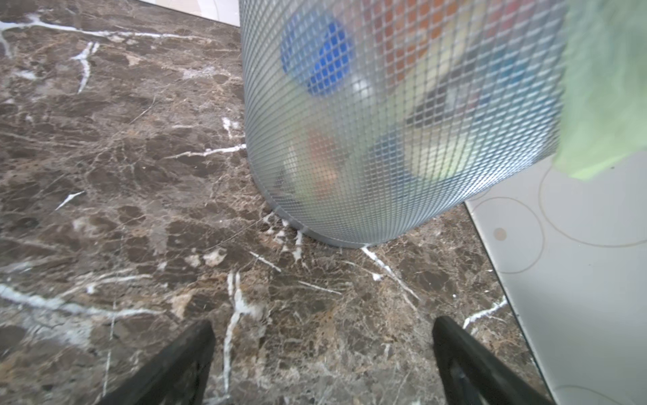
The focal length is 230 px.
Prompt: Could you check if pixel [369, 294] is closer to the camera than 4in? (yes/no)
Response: no

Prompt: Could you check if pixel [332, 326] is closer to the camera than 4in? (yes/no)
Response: no

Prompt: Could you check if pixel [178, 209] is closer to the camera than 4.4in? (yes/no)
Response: no

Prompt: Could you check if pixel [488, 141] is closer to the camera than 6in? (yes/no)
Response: yes

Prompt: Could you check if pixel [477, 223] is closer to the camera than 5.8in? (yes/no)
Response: no

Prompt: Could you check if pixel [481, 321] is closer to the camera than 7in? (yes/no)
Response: no

